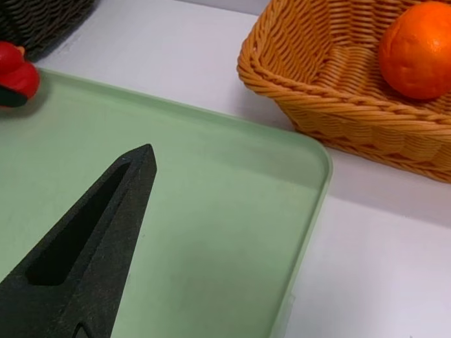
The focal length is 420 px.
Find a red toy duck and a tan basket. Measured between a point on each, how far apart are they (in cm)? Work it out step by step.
Red toy duck: at (15, 74), depth ≈ 35.0 cm
Tan basket: at (308, 67), depth ≈ 38.0 cm
Offset in the image plane ≈ 24.9 cm
Depth offset = 38.0 - 35.0 = 3.0 cm
Distance = sqrt(offset in the image plane^2 + depth offset^2) = sqrt(24.9^2 + 3.0^2) = 25.1 cm
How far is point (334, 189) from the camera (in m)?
0.327
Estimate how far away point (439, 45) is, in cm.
31.4
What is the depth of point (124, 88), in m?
0.403
